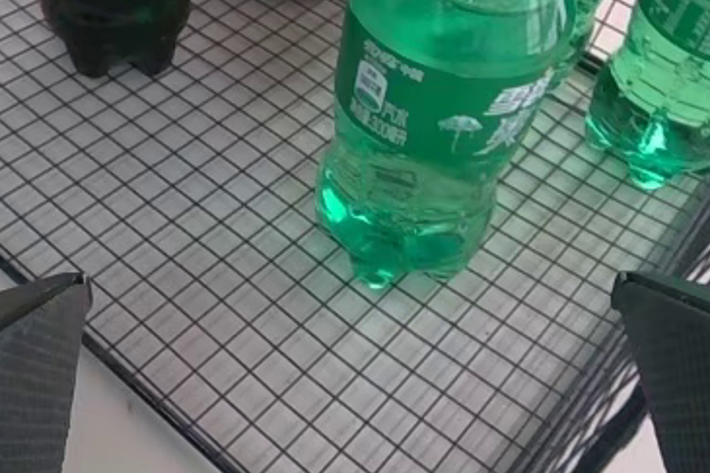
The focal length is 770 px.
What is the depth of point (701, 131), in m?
0.301
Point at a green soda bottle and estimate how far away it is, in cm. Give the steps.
Pixel: (458, 26)
Edge pixels: (348, 8), (563, 45)
Size in pixels = sqrt((563 - 348)**2 + (45 - 8)**2) = 218 px
Actual size ~ 5.9 cm
Distance = focal length * actual size / size in pixels = 770 * 5.9 / 218 = 20.8 cm
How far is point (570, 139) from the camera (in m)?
0.343
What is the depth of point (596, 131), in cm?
32.8
